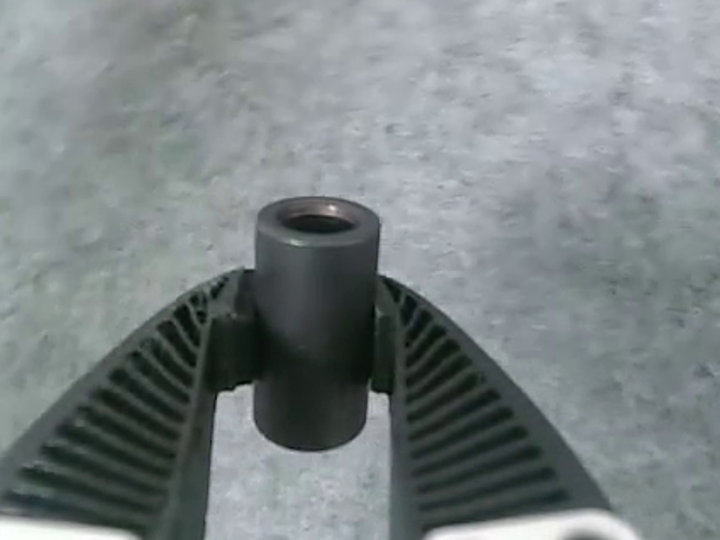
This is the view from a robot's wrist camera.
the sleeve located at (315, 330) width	18 millimeters.
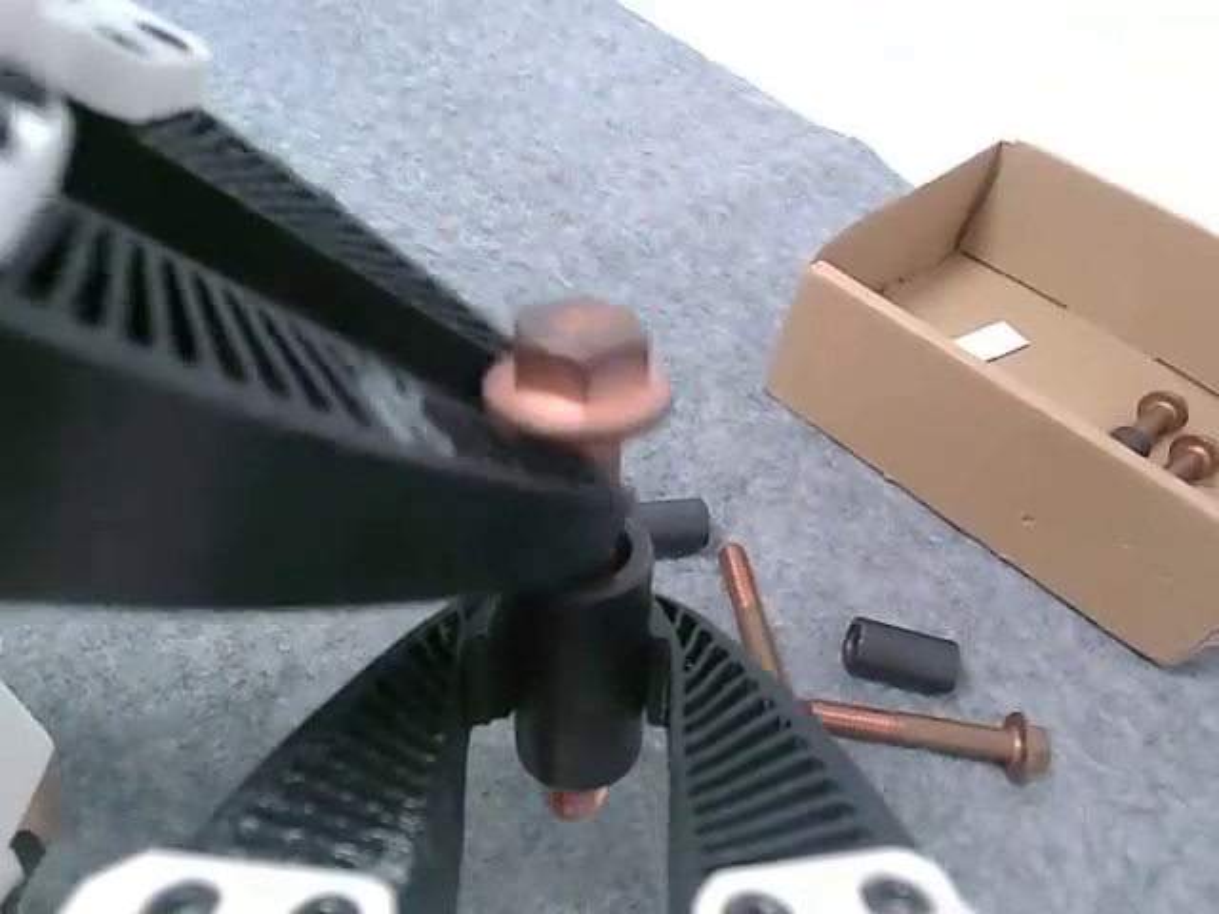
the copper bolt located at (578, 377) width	19 millimeters.
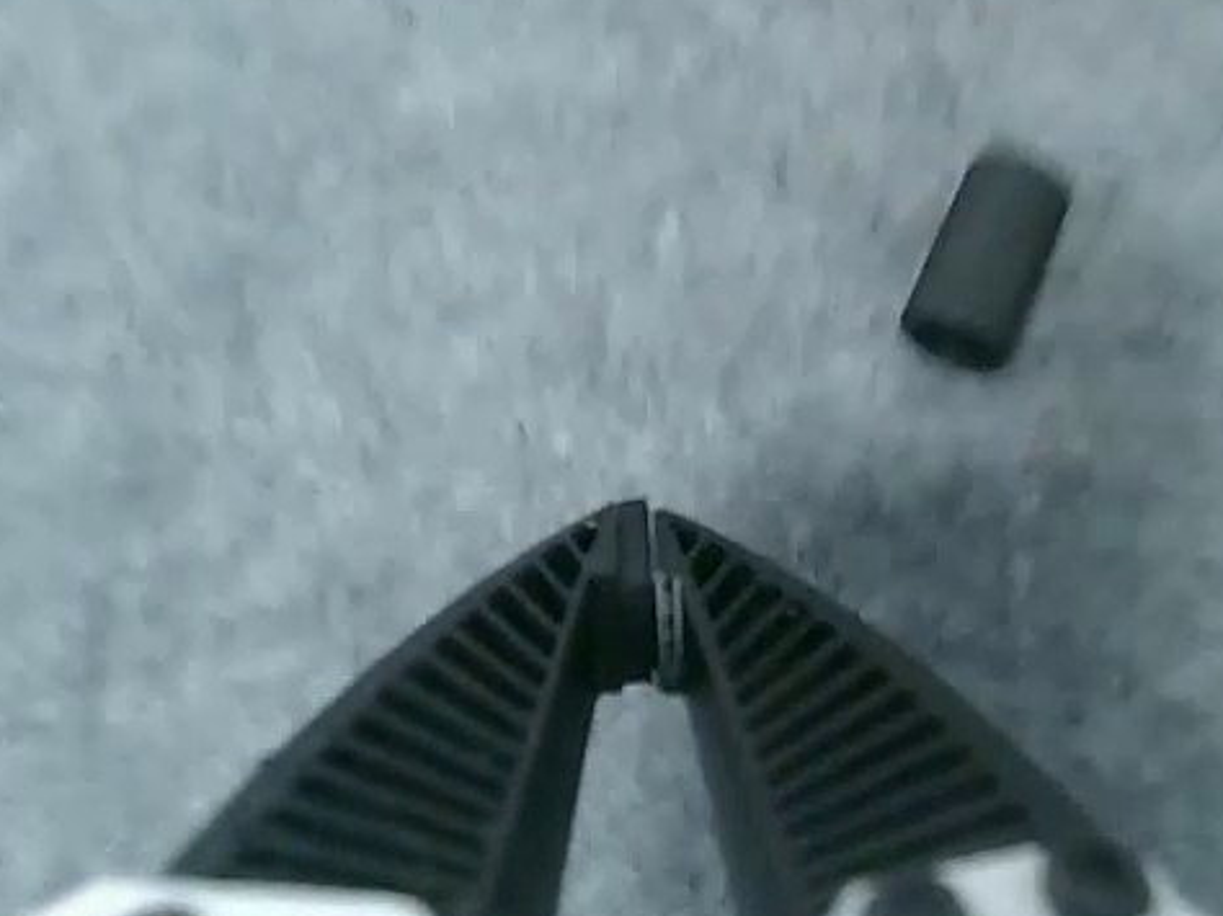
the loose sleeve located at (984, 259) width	18 millimeters.
